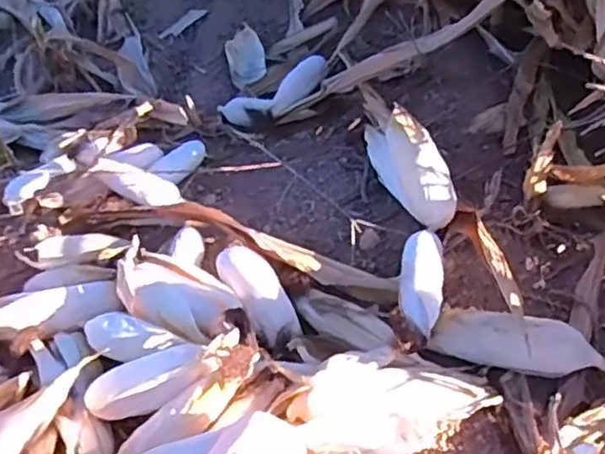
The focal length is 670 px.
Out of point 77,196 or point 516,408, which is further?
point 77,196

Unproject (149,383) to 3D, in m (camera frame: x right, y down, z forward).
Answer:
(-0.173, 0.178, 0.781)

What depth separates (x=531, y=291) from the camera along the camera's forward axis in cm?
91.2

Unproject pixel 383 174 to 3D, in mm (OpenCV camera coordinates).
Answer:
(124, -81, 1023)

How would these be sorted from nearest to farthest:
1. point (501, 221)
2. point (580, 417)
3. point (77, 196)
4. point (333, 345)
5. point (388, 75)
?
point (580, 417), point (333, 345), point (501, 221), point (77, 196), point (388, 75)

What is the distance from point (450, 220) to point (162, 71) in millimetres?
832

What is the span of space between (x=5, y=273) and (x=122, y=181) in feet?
0.728

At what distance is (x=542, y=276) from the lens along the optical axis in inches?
36.17

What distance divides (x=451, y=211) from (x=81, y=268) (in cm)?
53.1

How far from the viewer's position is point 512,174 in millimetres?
1062

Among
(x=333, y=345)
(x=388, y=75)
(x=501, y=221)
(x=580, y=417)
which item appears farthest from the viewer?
(x=388, y=75)

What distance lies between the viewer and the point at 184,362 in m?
0.782

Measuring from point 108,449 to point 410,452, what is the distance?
349 mm

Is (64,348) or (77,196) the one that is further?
(77,196)

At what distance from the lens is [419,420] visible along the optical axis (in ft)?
2.541

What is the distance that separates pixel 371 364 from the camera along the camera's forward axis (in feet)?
2.559

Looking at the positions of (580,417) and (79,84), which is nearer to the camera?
(580,417)

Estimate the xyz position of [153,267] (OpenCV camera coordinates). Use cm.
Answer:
(-20.2, 5.5, 93.2)

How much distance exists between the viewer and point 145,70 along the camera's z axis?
146.4 cm

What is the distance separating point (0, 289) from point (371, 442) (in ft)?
1.991

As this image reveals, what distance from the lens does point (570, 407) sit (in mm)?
790

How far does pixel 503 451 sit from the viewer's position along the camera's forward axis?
0.755 m

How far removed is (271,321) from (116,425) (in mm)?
225
